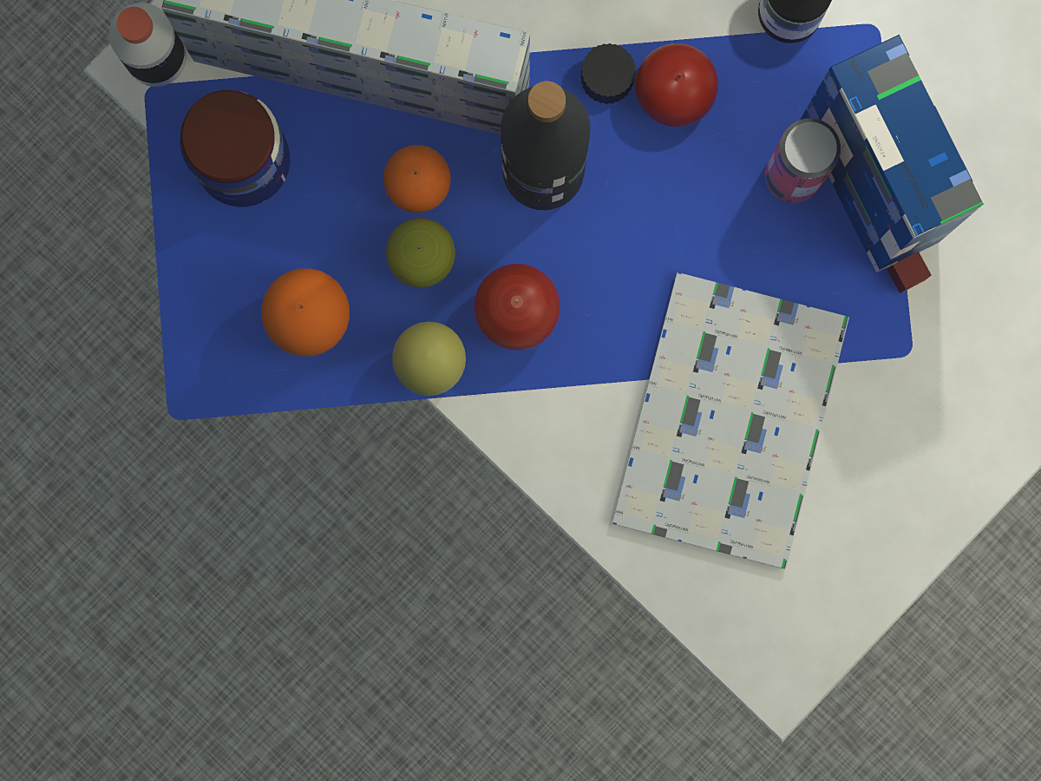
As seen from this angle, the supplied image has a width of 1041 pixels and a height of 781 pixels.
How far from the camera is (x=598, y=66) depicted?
83.46 inches

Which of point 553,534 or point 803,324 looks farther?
point 553,534

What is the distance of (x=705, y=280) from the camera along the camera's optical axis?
2124 millimetres

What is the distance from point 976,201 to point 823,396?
26.9cm

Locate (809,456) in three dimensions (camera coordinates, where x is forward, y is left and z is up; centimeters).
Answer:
(210.9, -26.4, -6.0)

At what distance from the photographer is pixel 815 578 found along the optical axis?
2110 millimetres

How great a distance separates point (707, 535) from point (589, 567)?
0.67 meters

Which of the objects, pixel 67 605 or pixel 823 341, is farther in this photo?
pixel 67 605

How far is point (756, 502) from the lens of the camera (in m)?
2.10

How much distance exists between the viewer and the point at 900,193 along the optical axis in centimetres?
192.6

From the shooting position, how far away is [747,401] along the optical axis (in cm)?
211.4

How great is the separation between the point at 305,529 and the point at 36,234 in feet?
1.59

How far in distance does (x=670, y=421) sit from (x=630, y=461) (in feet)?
0.17

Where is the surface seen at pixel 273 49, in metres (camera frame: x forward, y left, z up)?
(2.012, 0.215, 0.297)

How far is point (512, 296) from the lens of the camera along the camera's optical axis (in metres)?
2.06

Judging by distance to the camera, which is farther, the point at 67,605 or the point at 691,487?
the point at 67,605

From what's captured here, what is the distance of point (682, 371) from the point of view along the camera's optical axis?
2116 mm

